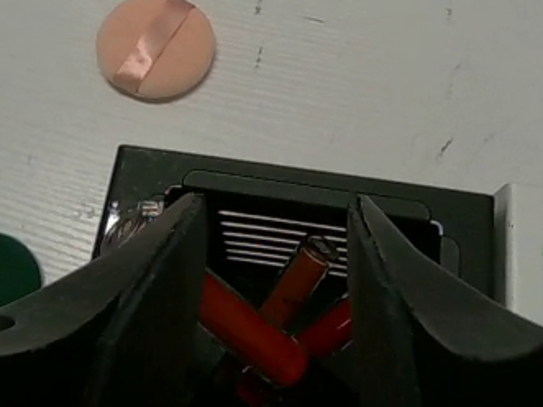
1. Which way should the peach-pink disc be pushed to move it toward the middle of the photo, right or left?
Right
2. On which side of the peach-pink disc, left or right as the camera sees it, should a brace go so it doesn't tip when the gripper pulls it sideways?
Right
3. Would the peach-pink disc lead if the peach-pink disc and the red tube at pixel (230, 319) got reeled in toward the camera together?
No
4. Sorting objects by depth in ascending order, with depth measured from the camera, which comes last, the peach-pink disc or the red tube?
The peach-pink disc
